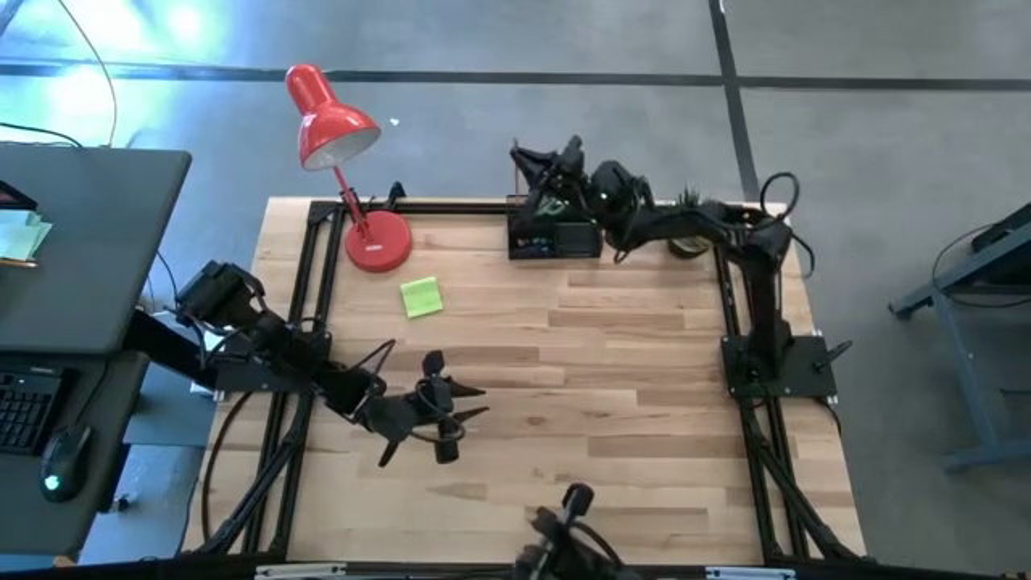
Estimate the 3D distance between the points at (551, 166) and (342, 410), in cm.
54.9
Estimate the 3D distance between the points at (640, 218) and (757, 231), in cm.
20.4
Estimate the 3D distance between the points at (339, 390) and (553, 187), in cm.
49.6
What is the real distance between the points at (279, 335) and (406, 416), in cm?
21.3
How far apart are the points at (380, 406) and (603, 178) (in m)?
0.50
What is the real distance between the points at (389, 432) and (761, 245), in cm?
59.3
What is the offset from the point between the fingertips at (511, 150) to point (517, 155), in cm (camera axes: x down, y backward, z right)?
1.1, 1.0, 1.2
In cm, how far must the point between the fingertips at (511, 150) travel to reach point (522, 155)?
2.3
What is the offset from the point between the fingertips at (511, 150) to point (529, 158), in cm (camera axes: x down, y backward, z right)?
1.6, 0.4, 3.3
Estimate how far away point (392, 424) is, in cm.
75.0
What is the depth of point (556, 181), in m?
0.87
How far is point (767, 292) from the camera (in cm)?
79.4
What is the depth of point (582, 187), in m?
0.92
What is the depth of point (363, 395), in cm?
81.2
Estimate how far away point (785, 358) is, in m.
0.94
